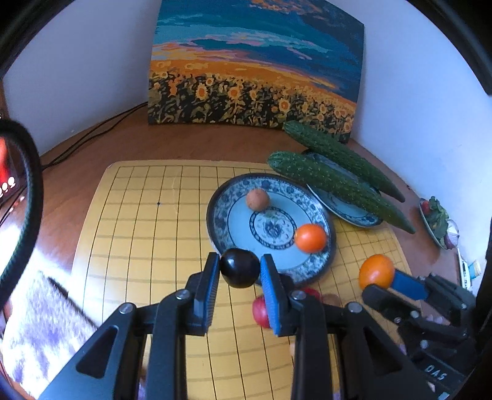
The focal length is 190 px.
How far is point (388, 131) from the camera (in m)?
0.378
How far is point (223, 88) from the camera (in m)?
0.301
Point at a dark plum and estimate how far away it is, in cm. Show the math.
Position in the image: (240, 268)
Endpoints: (240, 248), (240, 288)
Span in pixels = 288 - 248 = 40 px
Physical span ≈ 2.7 cm
Depth = focal length × physical span / span in pixels = 190 × 2.7 / 40 = 12.8 cm
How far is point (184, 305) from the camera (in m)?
0.071
